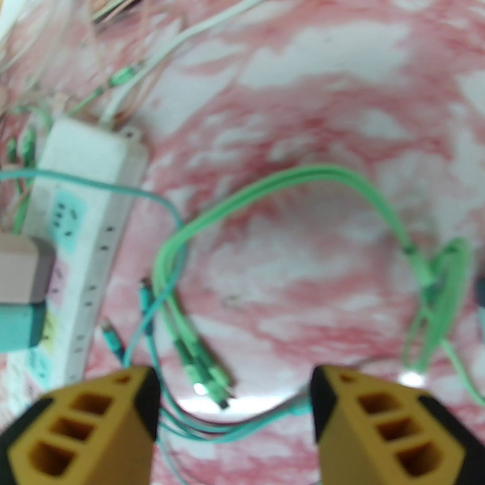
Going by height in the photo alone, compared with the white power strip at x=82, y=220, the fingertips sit lower.
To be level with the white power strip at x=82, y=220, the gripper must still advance 0.100 meters.
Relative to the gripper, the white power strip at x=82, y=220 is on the left.
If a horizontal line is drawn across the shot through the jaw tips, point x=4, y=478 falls below it.
